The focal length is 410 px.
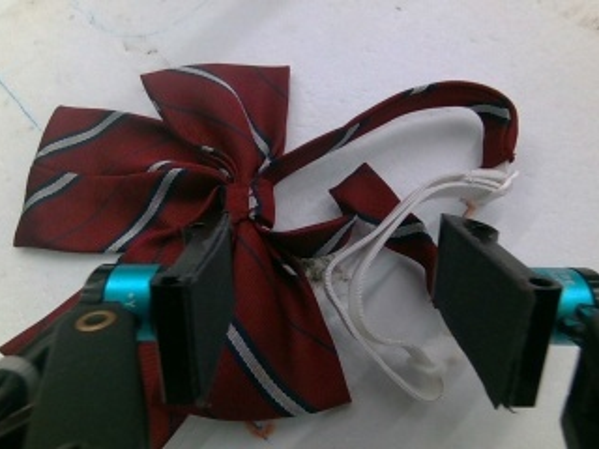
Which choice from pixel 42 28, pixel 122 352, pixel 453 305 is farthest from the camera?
pixel 42 28

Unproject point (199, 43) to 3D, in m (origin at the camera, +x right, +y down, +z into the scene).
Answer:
(-0.046, -0.083, 0.186)

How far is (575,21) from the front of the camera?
16.0cm

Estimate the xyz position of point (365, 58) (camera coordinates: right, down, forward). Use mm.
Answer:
(28, -69, 168)

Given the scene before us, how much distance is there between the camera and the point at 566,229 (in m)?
0.13

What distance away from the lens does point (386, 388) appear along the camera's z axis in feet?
0.41

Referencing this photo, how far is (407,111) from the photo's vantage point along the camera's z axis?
149 millimetres

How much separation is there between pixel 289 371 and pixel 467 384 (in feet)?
0.17

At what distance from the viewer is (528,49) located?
0.16 m

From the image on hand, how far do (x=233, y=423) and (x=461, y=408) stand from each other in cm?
6.9

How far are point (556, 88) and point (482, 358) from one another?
0.12m

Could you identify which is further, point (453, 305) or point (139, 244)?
point (139, 244)

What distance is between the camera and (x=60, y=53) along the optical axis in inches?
7.77

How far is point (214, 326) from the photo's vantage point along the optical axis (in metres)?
0.08

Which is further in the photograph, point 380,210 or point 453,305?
point 380,210

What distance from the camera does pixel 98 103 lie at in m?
0.18

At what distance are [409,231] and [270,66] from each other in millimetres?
92
